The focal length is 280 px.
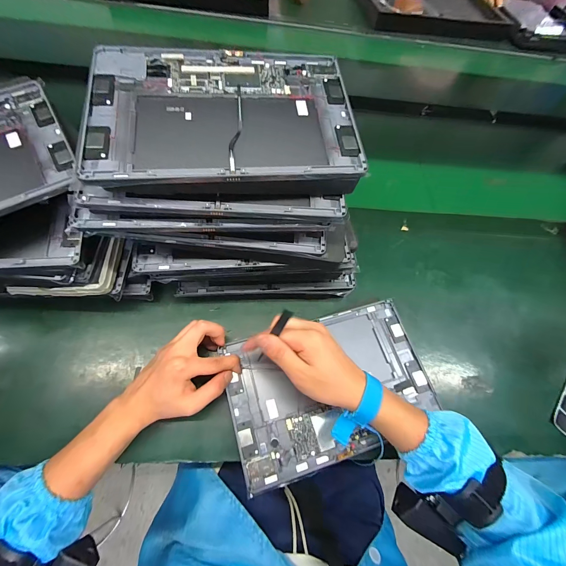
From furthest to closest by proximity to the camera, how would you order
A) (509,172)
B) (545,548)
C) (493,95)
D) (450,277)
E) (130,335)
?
(493,95) > (509,172) > (450,277) > (130,335) > (545,548)

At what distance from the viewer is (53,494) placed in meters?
0.260

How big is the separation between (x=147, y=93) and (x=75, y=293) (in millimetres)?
234

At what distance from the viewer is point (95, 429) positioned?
29.3 centimetres

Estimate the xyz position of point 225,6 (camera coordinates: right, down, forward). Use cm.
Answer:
(-16.1, -77.5, 78.6)

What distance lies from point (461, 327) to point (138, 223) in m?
0.468

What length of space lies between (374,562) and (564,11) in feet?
5.048

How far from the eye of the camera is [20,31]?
0.811 meters

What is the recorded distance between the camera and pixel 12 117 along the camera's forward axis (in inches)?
11.71

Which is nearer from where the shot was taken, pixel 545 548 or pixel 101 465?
pixel 545 548

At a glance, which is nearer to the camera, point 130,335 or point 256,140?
point 256,140

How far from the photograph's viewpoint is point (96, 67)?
0.269 m

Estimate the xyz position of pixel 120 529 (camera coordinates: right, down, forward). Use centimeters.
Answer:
(-48.3, 73.5, 80.4)

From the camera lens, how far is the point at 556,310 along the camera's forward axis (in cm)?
44.6

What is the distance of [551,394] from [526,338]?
3.18 inches

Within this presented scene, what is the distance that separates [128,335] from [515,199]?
2.469 ft

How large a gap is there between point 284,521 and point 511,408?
0.374m

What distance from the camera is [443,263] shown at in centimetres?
47.6

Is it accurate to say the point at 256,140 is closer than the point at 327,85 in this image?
Yes

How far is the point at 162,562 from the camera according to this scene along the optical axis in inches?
16.15

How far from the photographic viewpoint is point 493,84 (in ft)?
3.661

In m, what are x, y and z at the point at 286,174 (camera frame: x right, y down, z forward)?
(0.003, -0.101, 0.258)

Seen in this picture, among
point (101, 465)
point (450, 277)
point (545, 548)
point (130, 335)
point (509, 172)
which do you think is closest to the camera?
point (545, 548)
